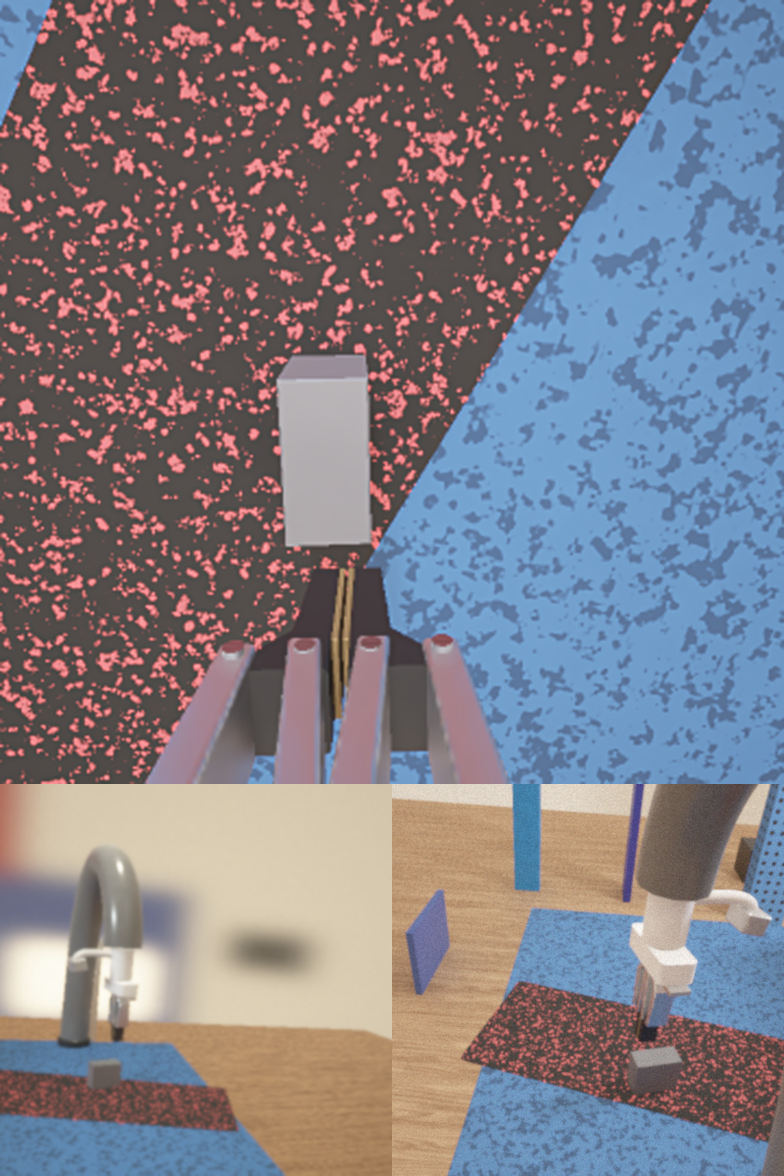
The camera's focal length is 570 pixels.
Of the two, the box @ (x=325, y=449) and the spot at pixel (x=197, y=616), which one is farther back? Tell me briefly.
The spot at pixel (x=197, y=616) is farther.
Of the two, the spot at pixel (x=175, y=299) and the spot at pixel (x=407, y=616), which one is farther back? Tell me briefly.
The spot at pixel (x=407, y=616) is farther.
How much distance separates the camera from the spot at pixel (x=639, y=131)? Tell me briefly.
About 22.8 centimeters from the camera.
What distance is the spot at pixel (x=299, y=511) from the camera at? Tell me briefly.
Roughly 19.9 centimeters.
Any idea how far the box @ (x=325, y=449) is from the spot at pixel (x=639, y=131)? Tell me briefly.
About 17.7 centimeters apart.
Estimate the camera's range to the spot at pixel (x=98, y=251). Tell me briefly.
I'd estimate 22.3 centimeters.
